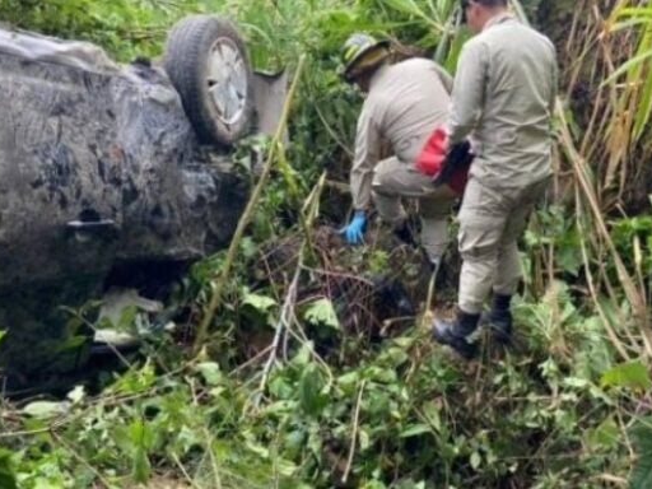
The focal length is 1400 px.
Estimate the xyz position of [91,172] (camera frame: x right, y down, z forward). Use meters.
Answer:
(-0.78, -0.24, 4.70)

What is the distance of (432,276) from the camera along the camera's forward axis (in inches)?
229

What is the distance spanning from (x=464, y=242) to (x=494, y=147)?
38 centimetres

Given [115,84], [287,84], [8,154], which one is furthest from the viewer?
[287,84]

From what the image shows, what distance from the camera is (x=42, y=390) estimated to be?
4857 millimetres

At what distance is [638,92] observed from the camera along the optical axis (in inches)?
197

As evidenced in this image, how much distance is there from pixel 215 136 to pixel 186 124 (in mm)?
198

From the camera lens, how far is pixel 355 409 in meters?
4.84

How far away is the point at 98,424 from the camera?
13.8 feet

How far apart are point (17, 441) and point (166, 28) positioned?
3.43 metres

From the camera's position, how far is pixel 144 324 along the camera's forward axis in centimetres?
544

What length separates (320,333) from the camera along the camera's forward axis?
565 cm

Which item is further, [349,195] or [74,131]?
[349,195]

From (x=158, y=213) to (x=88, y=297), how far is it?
449 mm

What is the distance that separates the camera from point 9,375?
15.4 ft

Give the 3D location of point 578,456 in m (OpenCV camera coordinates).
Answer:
(0.83, 0.70, 4.61)

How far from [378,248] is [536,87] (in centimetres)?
131

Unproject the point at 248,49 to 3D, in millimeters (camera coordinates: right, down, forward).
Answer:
(-357, -906, 6522)

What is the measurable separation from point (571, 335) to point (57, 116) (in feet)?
6.56

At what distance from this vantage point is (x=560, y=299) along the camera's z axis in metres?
5.32

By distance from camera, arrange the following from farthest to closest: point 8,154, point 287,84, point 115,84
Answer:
point 287,84 → point 115,84 → point 8,154

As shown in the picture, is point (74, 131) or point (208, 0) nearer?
point (74, 131)

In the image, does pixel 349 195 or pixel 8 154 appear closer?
pixel 8 154
